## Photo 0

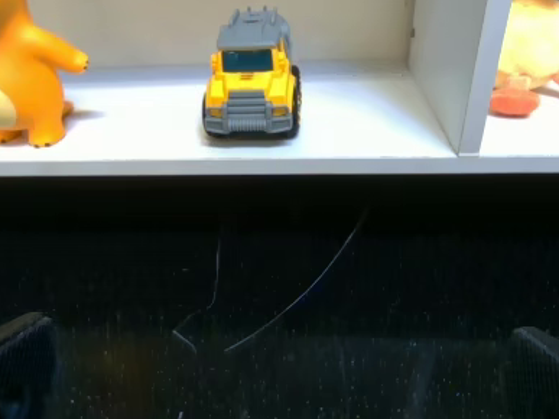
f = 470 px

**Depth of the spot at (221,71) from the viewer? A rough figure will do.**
About 12 inches.

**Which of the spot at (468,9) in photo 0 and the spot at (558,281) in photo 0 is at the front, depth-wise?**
The spot at (468,9) in photo 0.

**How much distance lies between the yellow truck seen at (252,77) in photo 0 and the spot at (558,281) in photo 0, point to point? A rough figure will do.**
About 10 inches.

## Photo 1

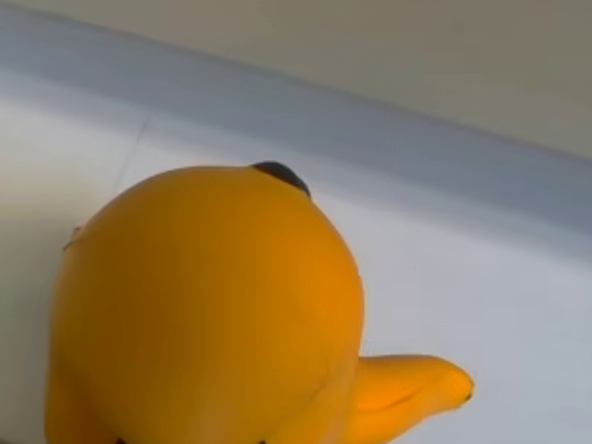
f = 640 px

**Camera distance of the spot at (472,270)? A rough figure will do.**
About 11 inches.

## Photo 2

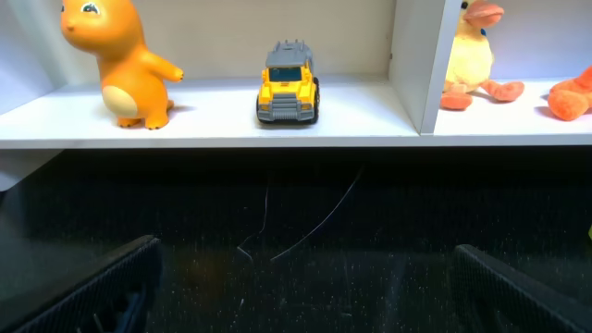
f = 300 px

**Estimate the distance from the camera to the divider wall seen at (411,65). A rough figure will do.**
About 12 inches.

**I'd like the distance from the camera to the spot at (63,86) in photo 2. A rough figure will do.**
About 20 inches.

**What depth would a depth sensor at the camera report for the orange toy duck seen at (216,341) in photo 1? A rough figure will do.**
About 3 inches.

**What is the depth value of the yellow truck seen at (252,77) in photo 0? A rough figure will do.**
About 11 inches.

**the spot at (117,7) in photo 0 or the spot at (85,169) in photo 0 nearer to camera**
The spot at (85,169) in photo 0.

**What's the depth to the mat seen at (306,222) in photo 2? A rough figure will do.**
About 13 inches.

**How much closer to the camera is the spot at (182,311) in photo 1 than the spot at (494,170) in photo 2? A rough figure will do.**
11 inches.

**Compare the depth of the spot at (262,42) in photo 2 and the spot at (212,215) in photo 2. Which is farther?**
The spot at (262,42) in photo 2.

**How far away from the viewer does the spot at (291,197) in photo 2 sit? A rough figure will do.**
About 14 inches.

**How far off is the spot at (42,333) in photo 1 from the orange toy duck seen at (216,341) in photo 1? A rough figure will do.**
About 6 inches.

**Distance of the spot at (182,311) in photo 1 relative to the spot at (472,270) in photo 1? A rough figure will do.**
About 8 inches.

